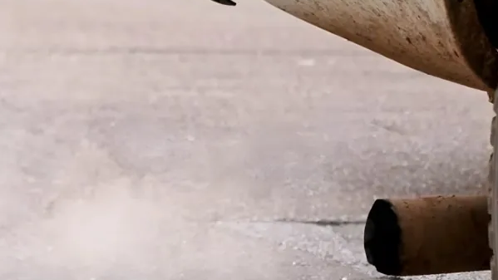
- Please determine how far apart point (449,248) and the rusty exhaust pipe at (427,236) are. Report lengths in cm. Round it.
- 2 cm
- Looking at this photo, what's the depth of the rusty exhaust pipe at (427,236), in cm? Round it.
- 80 cm
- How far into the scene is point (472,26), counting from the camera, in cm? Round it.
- 70 cm
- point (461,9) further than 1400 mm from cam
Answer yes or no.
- no
